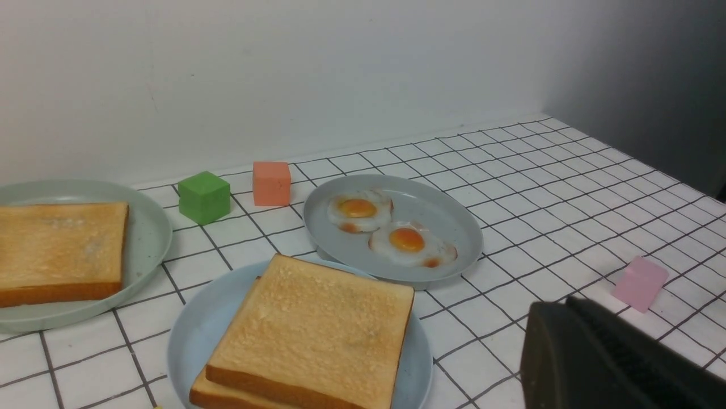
* **the egg near [401, 242] camera depth:** 56.1 centimetres.
* **est. length of the pink cube:** 5.1 centimetres.
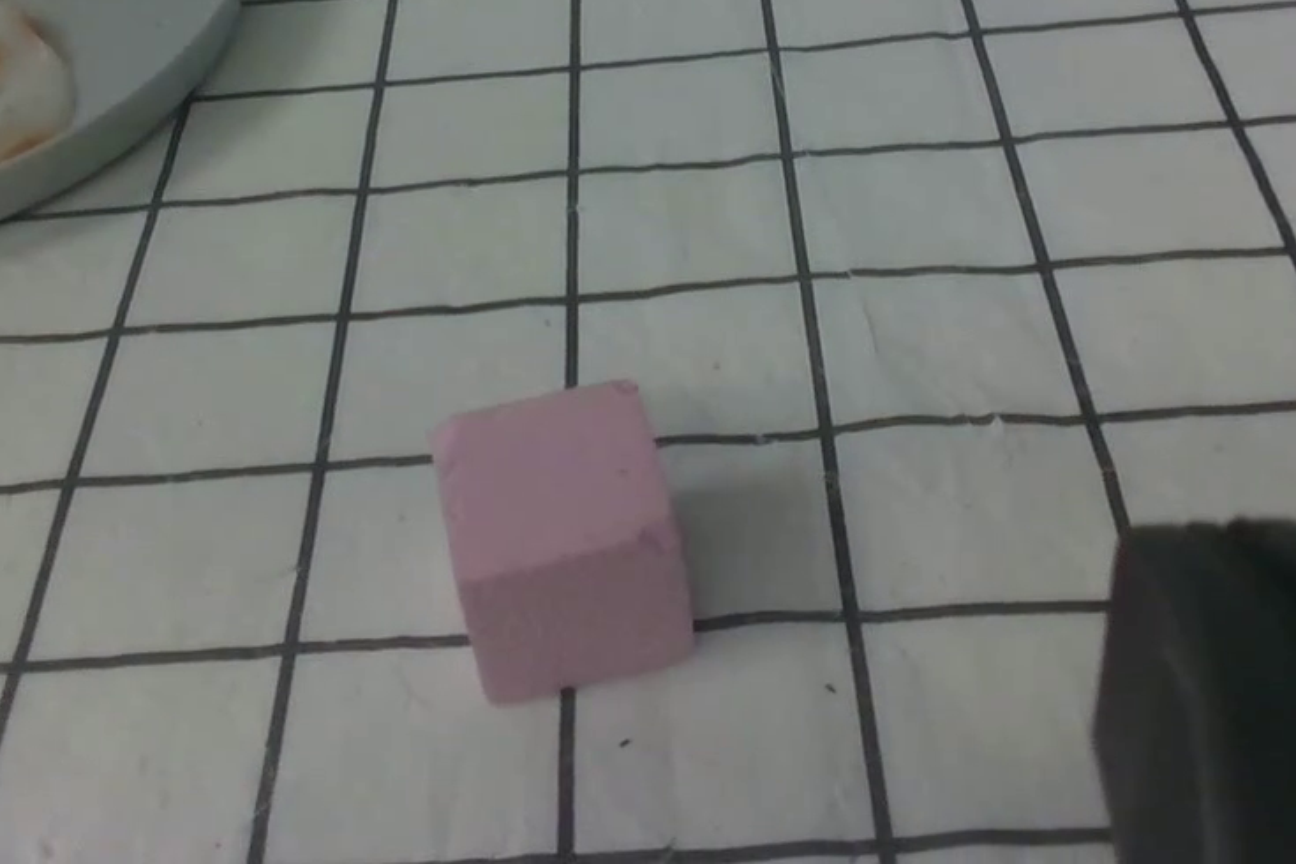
* **the pink cube near [554, 487] camera depth:** 24.6 centimetres.
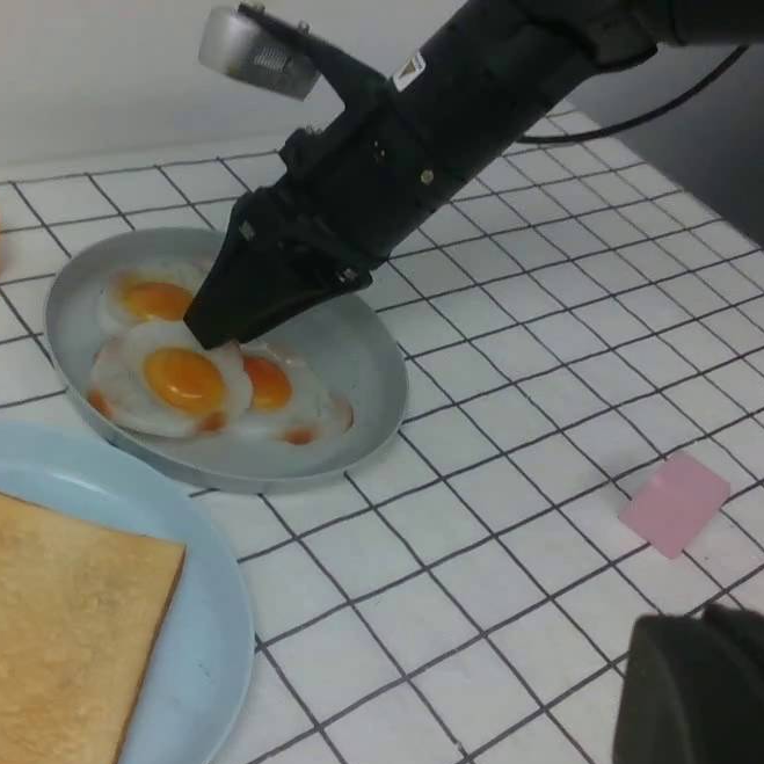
* **the pink cube near [679, 500] camera depth:** 57.0 centimetres.
